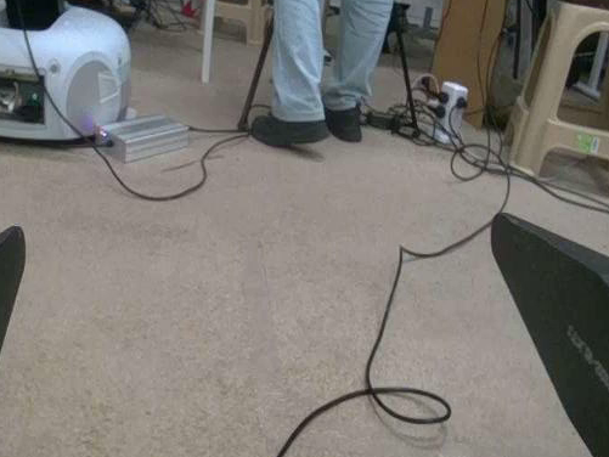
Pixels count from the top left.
(1) Give me the depth of the surface at x=409, y=338.
(A) 0.73 m
(B) 1.13 m
(C) 1.74 m
(D) 2.69 m
Solution: B
(2) Which is closer to where the photo was taken from, the surface at x=427, y=327 or the surface at x=472, y=65?
(A) the surface at x=427, y=327
(B) the surface at x=472, y=65
Solution: A
(3) Need depth of the surface at x=7, y=21 from the camera.
(A) 0.83 m
(B) 1.59 m
Solution: B
(4) Which object, the surface at x=347, y=107 or the surface at x=13, y=188, has more distance to the camera?
(A) the surface at x=13, y=188
(B) the surface at x=347, y=107
Solution: B
(5) Is the surface at x=343, y=242 less than 0.8 m from the camera?
(A) Yes
(B) No
Solution: B
